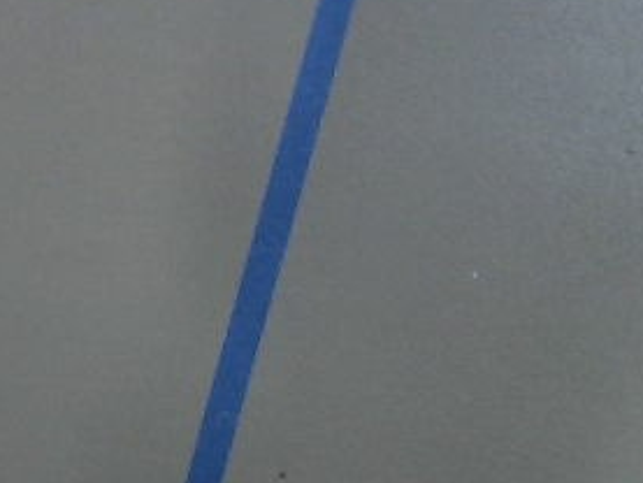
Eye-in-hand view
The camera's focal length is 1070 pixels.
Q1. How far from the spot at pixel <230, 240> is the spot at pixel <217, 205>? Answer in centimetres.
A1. About 1.1 centimetres.

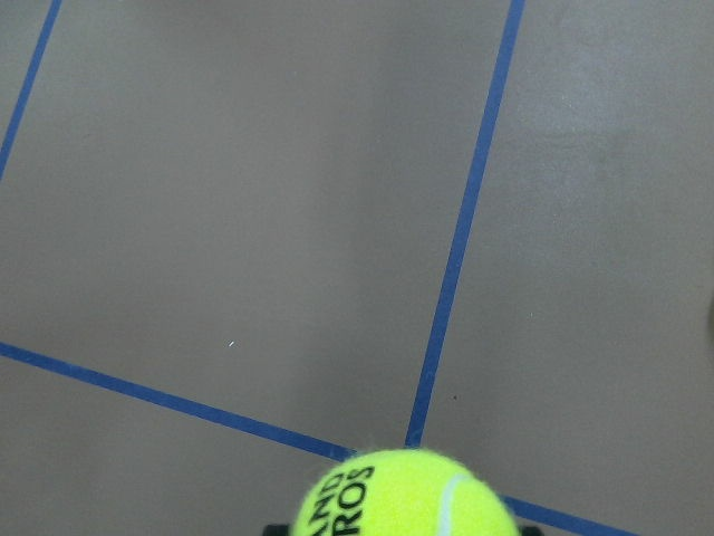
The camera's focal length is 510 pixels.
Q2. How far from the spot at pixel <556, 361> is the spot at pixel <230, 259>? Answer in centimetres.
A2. About 24.5 centimetres.

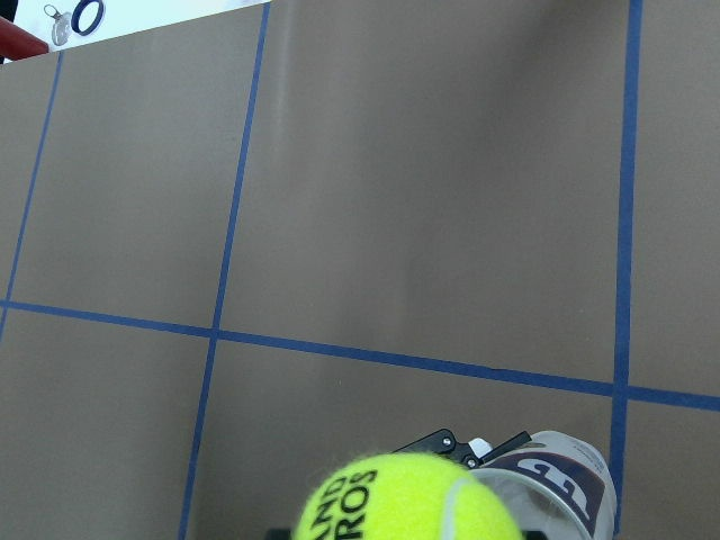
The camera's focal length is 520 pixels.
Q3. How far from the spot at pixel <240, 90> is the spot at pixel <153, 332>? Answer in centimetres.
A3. About 30.6 centimetres.

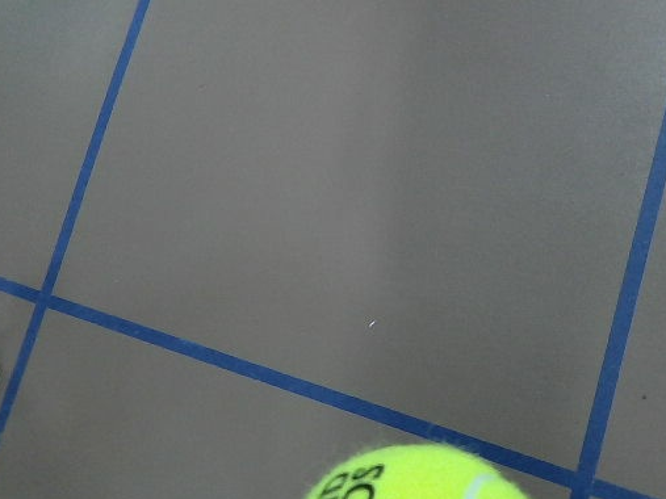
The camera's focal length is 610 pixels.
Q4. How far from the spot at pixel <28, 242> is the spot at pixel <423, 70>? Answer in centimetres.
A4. About 32.9 centimetres.

